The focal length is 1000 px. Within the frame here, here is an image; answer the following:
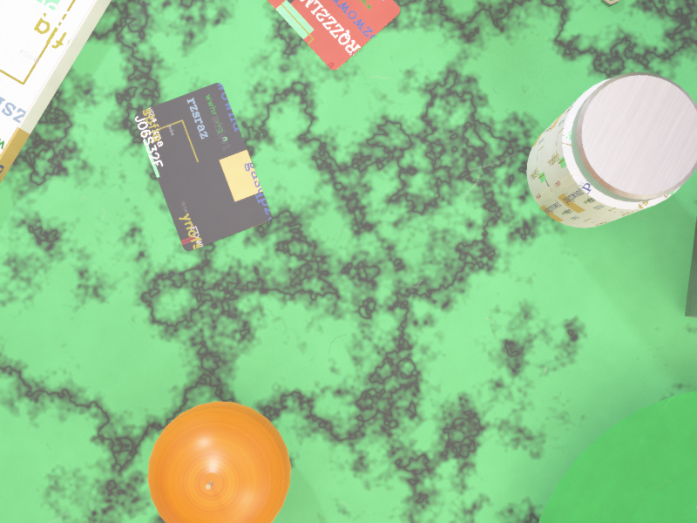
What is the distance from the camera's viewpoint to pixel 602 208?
0.484 metres

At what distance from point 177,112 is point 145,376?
0.152 metres

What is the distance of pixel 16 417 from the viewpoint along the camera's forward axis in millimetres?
565

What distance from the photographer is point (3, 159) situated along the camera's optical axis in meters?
0.560

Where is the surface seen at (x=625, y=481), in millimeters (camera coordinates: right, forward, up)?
(154, 553, -122)

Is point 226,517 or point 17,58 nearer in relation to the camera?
point 226,517

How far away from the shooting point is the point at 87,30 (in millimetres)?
571

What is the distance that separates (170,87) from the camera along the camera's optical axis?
1.892ft

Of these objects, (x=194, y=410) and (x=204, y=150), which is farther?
(x=204, y=150)

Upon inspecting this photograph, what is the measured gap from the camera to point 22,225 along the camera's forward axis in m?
0.572

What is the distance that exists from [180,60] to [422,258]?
0.181 meters

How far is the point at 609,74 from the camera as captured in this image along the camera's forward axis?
1.895 feet

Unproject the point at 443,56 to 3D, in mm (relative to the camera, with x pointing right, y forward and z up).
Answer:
(55, 578, 119)

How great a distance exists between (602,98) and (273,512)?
0.263 m

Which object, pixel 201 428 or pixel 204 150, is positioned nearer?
pixel 201 428

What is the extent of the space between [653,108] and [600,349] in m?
0.165

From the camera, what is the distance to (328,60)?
57.7cm
